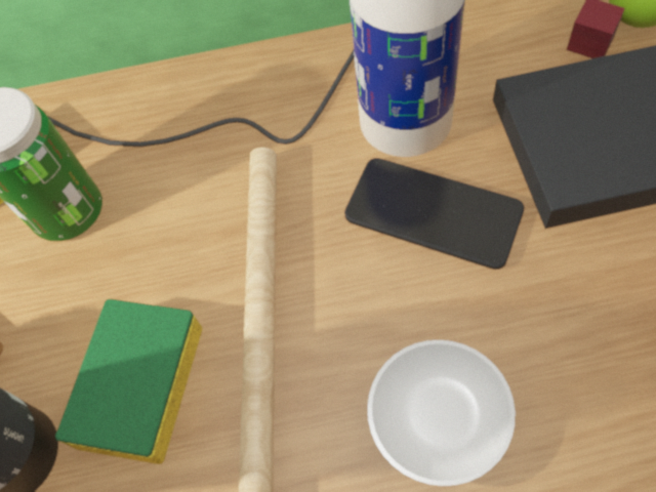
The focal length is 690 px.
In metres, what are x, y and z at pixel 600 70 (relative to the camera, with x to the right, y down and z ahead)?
(0.249, -0.161, 0.625)

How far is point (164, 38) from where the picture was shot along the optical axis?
1.002m

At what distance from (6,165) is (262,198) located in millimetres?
200

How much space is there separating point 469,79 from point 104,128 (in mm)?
363

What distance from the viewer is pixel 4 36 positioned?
37.41 inches

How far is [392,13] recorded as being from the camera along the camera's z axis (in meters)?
0.488

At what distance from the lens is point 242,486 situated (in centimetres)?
49.1

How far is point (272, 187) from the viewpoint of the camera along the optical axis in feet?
2.004

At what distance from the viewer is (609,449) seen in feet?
1.640

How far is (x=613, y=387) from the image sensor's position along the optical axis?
0.520m

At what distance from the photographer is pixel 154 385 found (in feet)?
1.703

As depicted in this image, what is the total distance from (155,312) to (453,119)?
12.82 inches

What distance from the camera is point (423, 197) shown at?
1.987ft

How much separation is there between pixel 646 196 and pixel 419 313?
216 millimetres

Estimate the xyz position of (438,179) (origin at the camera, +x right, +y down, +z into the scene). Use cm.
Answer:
(9.8, -5.9, 61.3)

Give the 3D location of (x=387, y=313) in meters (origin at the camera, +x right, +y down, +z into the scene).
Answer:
(0.049, 0.055, 0.567)
